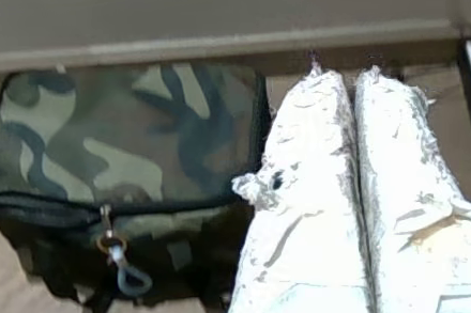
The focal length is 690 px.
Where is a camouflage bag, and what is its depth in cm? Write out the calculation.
Pixel: (114, 152)
Endpoints: (111, 69), (122, 297)
Size in the image = sqrt((122 - 111)^2 + (297 - 69)^2) = 228 px
Actual size ≈ 26.2 cm
Distance = focal length * actual size / size in the image = 690 * 26.2 / 228 = 79.3 cm
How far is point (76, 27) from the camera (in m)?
0.963
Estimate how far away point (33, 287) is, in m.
0.840
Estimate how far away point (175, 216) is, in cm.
70.8
